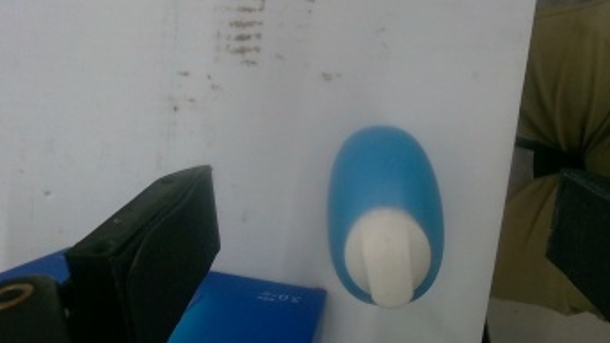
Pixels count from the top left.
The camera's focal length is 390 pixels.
<question>For a 2 cm opening, is the white cap seen at (388,253) narrow enough?</question>
<answer>no</answer>
<question>Which is nearer to us in this shot, the blue bottle seen at (383,196) or the white cap seen at (388,253)?</question>
<answer>white cap</answer>
